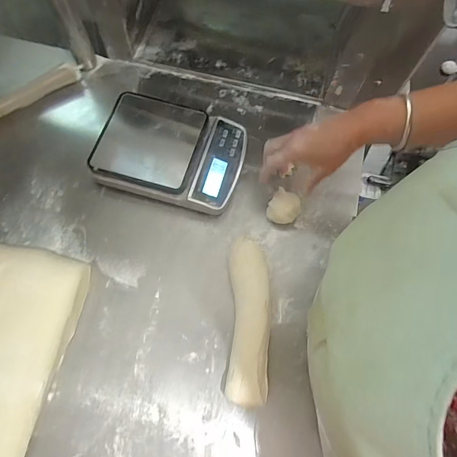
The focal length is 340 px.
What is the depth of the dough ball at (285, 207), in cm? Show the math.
Opposite edges: (292, 192), (276, 224)
True span ~ 5.4 cm
Span in pixels = sqrt((292 - 276)**2 + (224 - 192)**2) = 36 px
Distance from the camera = focal length * true span / span in pixels = 340 * 5.4 / 36 = 51.0 cm
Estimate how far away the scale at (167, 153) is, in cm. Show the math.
Opposite edges: (100, 133), (240, 173)
True span ~ 23.0 cm
Span in pixels = sqrt((240 - 100)**2 + (173 - 133)**2) = 146 px
Distance from the camera = focal length * true span / span in pixels = 340 * 23.0 / 146 = 53.6 cm
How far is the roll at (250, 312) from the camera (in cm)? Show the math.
Opposite edges: (249, 238), (244, 407)
True span ~ 22.7 cm
Span in pixels = sqrt((249 - 244)**2 + (407 - 238)**2) = 169 px
Distance from the camera = focal length * true span / span in pixels = 340 * 22.7 / 169 = 45.7 cm
